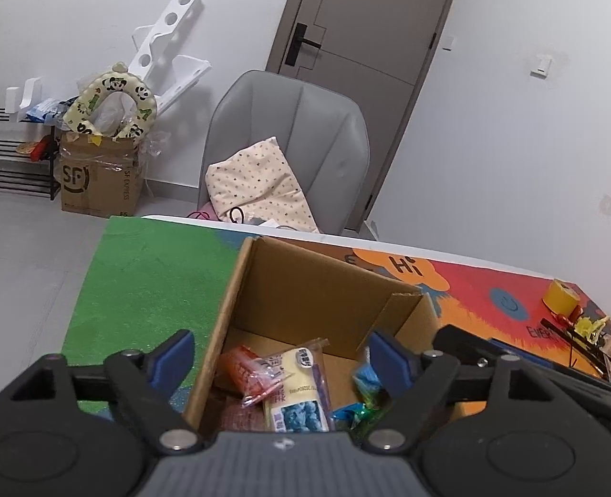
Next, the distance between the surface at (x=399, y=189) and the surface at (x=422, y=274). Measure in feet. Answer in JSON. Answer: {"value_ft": 5.0}
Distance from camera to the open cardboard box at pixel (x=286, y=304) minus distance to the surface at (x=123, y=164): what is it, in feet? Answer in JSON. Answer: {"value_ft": -3.7}
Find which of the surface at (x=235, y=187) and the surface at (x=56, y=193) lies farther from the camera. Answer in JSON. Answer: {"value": "surface at (x=56, y=193)"}
